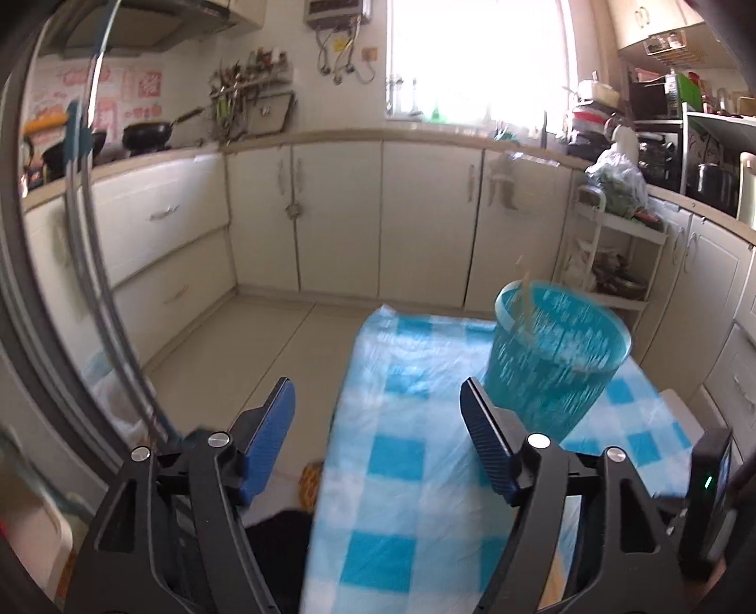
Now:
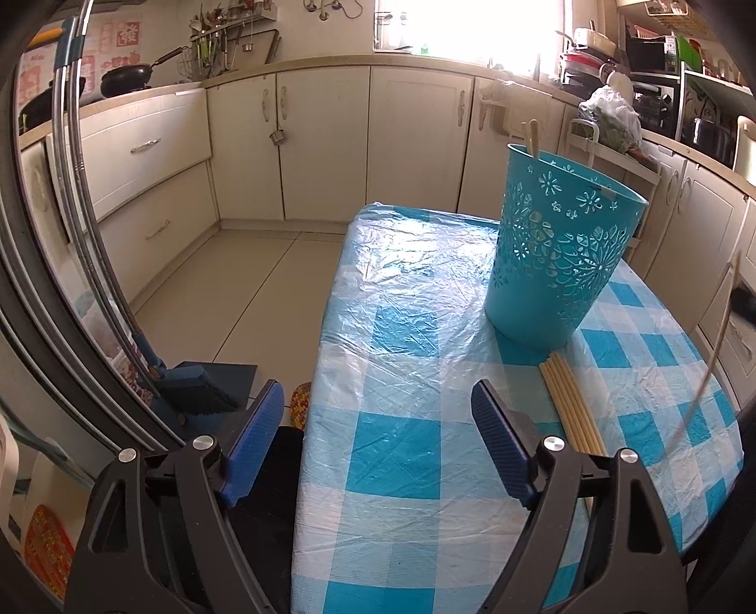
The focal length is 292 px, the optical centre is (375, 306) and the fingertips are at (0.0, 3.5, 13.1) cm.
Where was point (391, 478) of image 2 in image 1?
[374, 577]
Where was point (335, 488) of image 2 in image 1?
[331, 580]
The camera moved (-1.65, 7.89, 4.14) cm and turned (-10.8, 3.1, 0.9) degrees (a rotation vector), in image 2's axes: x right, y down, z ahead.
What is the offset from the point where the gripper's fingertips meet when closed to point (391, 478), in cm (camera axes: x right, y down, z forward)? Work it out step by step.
Match in image 1: (374, 577)
Lens distortion: noticeable, but triangulation still works here
Without the rotation = (374, 577) rotated by (10.8, -3.1, -0.9) degrees = (363, 489)
Parallax in x = 363 - 391 = -28 px
Pixels from centre = 363 - 375 = -12 px
Depth = (focal length * move right - pixels from centre * move ahead) / parallax = (292 * (-1.65) - (-12) * 4.14) / (-28) = (-481.8 - (-49.68)) / (-28) = -432.12 / (-28) = 15.4 cm
Right of the camera ~ 1.0 cm
Down from the camera ~ 10.4 cm
From the fingertips = (right, down, depth) - fingertips = (1.0, 10.4, 15.4) - (0.0, 3.5, 13.1) = (1.0, 6.9, 2.3) cm
Between the fingers? no
